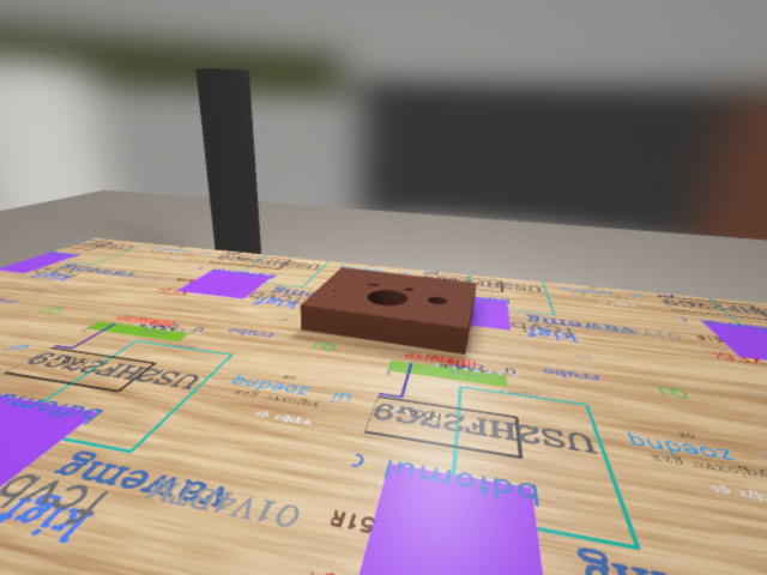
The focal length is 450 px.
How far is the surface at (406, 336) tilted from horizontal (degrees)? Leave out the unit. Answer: 90
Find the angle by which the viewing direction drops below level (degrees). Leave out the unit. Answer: 21
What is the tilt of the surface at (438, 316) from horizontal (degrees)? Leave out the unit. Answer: 0
